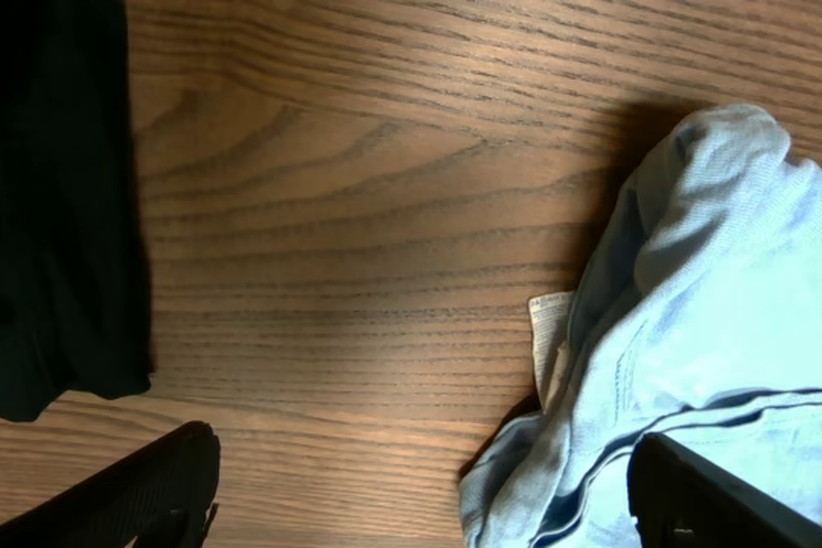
left or right for the black garment at pixel <41, 261> -> left
If the end effector travels 10 centimeters straight along where it's pointed, does it stop short of the black garment at pixel <41, 261>? -> no
Say whether I should move up or down, in my camera's view, to point at the black garment at pixel <41, 261>. -> up
